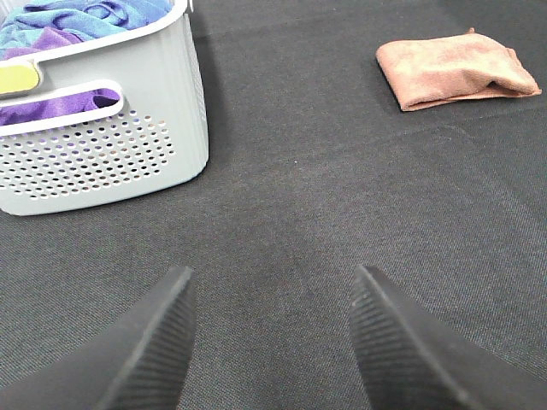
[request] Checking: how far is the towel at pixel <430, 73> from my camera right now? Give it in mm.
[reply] 535mm from the camera.
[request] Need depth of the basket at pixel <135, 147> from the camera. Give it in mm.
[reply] Maybe 405mm.
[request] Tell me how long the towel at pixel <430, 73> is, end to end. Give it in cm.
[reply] around 17.8cm
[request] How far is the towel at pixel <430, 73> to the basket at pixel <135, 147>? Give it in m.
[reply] About 0.370m, straight-line.
